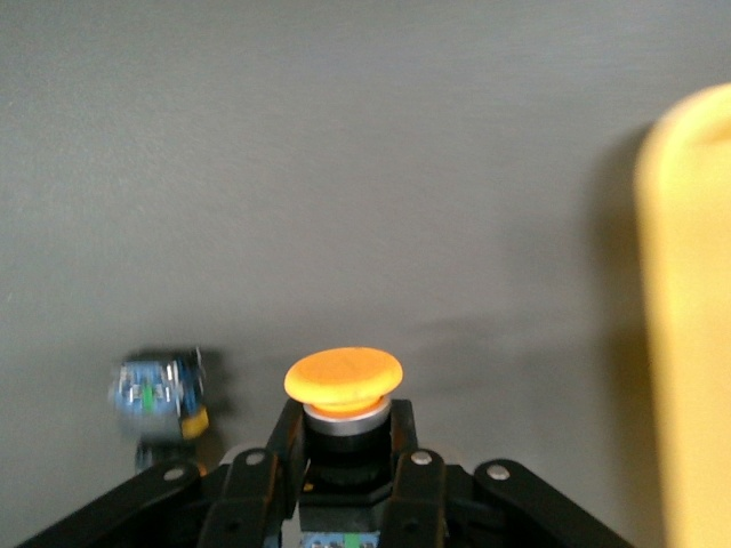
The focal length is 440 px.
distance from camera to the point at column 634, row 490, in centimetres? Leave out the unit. 24.6
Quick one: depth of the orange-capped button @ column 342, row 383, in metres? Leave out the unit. 0.136
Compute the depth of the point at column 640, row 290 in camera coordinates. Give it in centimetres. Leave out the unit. 22.7
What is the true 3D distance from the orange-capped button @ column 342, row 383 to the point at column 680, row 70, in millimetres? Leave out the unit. 216
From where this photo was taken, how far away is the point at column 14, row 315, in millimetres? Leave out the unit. 243
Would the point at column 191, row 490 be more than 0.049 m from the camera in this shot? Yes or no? yes
